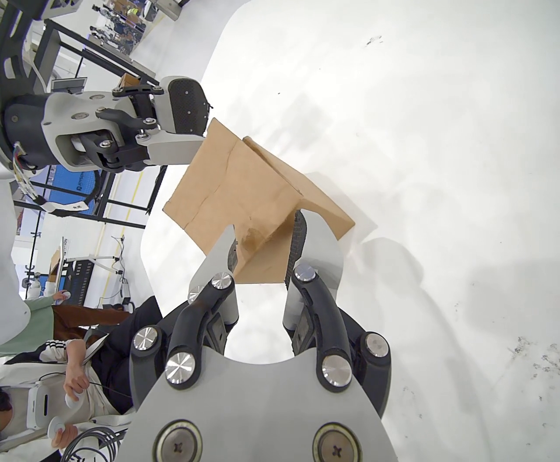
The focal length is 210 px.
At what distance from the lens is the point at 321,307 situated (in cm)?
7.5

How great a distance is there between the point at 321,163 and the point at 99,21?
16.834ft

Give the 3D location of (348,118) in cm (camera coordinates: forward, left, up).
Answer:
(19.2, -7.7, 10.0)

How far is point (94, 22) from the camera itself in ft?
10.111

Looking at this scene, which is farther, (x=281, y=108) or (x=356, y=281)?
(x=281, y=108)

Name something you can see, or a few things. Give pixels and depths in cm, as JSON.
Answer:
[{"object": "carton", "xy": [237, 183], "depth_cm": 14.3}]

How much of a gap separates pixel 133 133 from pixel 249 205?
101 millimetres

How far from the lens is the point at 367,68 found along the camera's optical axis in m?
0.185

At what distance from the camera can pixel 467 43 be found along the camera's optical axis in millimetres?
130

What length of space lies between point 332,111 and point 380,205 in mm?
111

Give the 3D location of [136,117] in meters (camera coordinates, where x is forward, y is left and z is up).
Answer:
(0.191, 0.119, 0.099)

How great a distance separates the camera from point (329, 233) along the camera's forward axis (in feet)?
0.335

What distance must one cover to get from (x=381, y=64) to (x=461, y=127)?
0.318 ft

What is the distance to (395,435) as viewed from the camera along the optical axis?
0.400 feet

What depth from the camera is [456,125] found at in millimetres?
131

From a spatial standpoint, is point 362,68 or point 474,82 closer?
point 474,82

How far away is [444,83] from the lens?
139mm

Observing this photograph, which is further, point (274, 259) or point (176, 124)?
point (176, 124)
